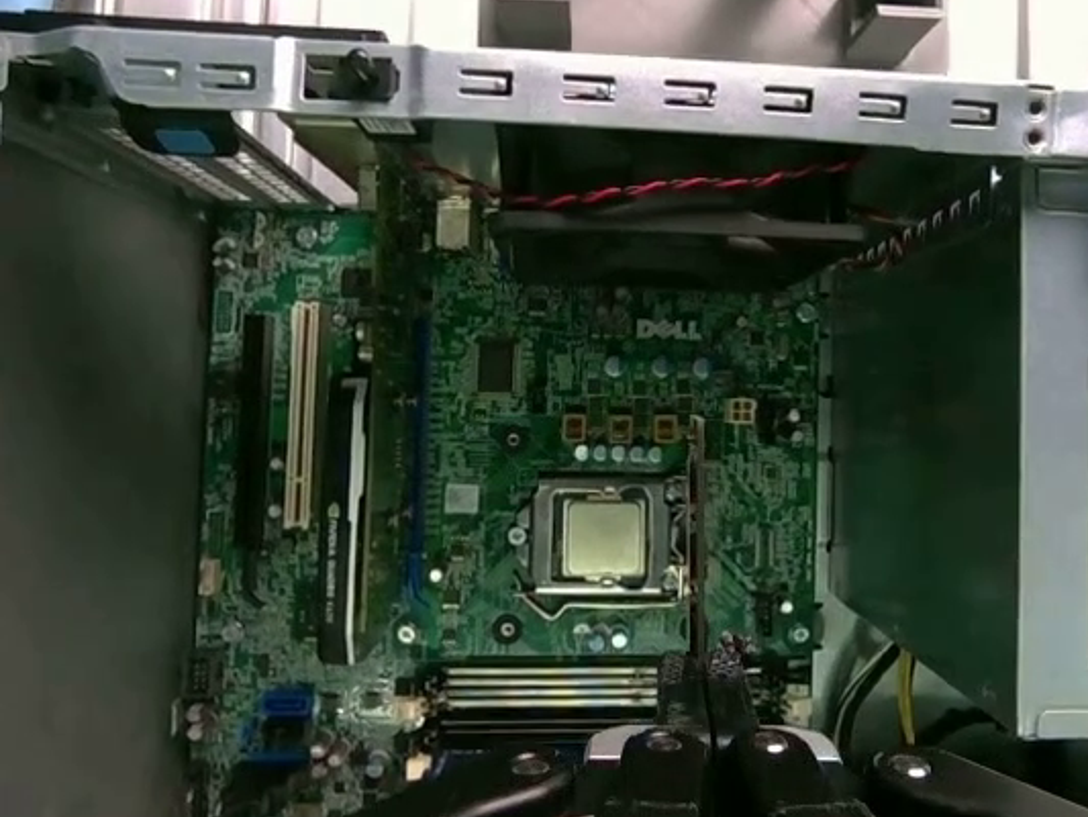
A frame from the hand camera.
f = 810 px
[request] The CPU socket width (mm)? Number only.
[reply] 58
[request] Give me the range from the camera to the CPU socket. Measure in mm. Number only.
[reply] 321
